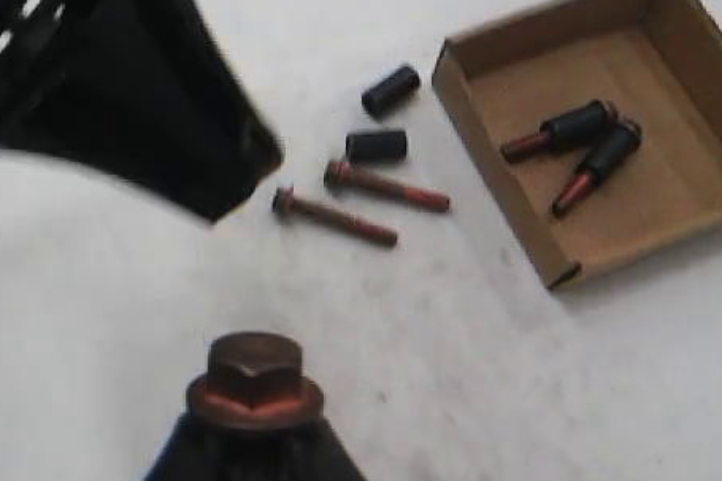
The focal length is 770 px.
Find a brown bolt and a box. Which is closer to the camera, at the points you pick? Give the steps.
Brown bolt: at (341, 177), depth ≈ 44.4 cm
Box: at (633, 43), depth ≈ 49.8 cm
Compare the depths: 44.4 < 49.8
Closer: brown bolt
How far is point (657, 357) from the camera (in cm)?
42.2
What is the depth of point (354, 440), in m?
0.401
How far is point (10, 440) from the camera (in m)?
0.397
